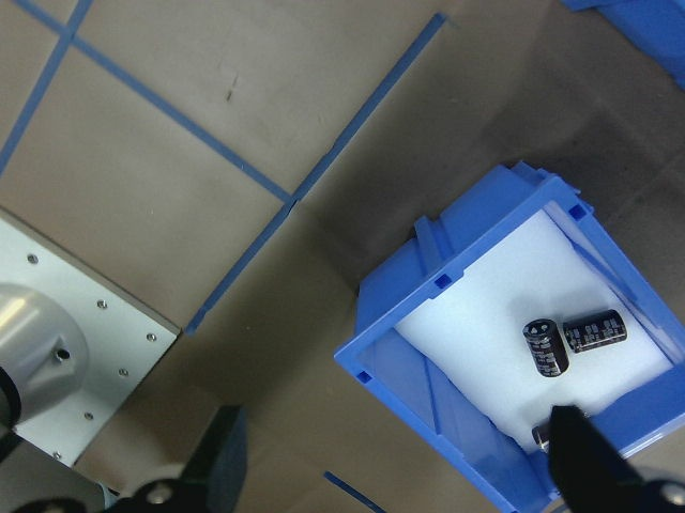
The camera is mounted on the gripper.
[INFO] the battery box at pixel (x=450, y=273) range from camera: 34 cm
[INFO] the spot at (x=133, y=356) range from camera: 53 cm
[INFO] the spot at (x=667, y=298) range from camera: 48 cm
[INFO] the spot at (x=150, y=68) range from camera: 43 cm
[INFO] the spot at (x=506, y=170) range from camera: 42 cm
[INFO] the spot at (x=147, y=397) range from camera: 56 cm
